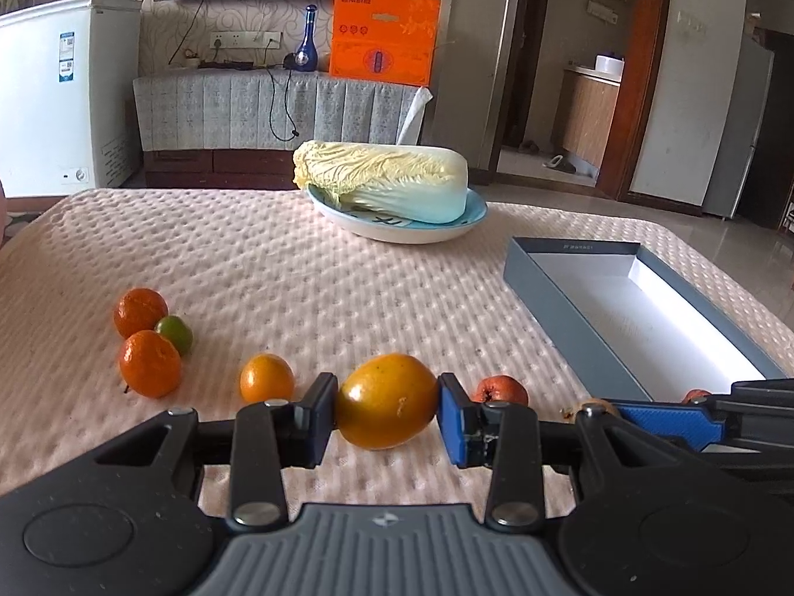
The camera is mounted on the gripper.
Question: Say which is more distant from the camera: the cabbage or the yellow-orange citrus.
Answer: the cabbage

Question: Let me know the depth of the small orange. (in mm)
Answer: 232 mm

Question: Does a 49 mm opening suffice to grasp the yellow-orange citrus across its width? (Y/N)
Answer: Y

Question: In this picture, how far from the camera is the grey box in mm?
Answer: 417 mm

